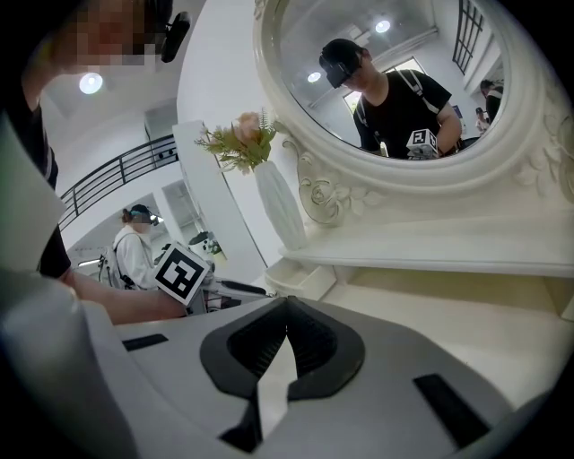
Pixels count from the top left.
Q1. ok so the spot at pixel <247, 129> and the spot at pixel <409, 274>, which one is further away from the camera in this shot
Reply in plain English.
A1. Depth comparison of the spot at pixel <247, 129> and the spot at pixel <409, 274>: the farther is the spot at pixel <247, 129>.

Q2. please estimate depth for the spot at pixel <391, 310>
Reply in plain English.
A2. The distance from the camera to the spot at pixel <391, 310> comes out to 16 cm.

Q3. How far into the scene is the spot at pixel <299, 270>, counting from the camera? Reply in plain English.
A3. The distance from the camera to the spot at pixel <299, 270> is 36 cm.

